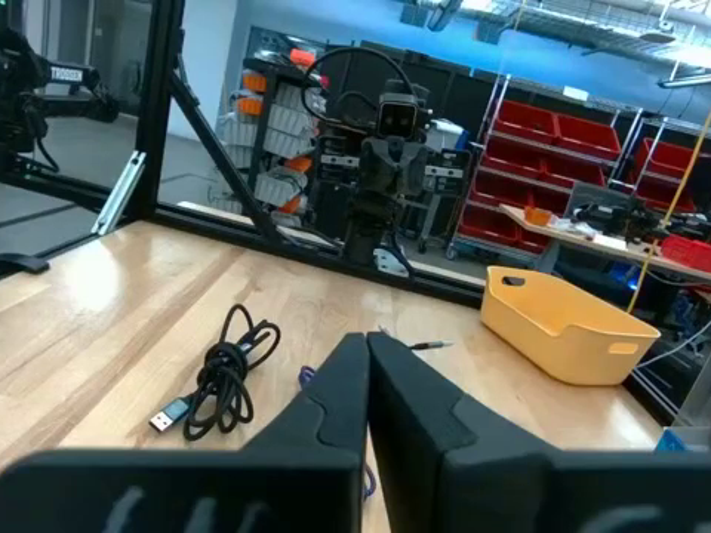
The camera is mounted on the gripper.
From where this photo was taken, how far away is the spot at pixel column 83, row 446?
283 millimeters.

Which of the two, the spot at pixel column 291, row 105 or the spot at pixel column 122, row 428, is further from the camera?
The spot at pixel column 291, row 105.

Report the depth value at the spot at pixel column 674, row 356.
2849 millimeters.

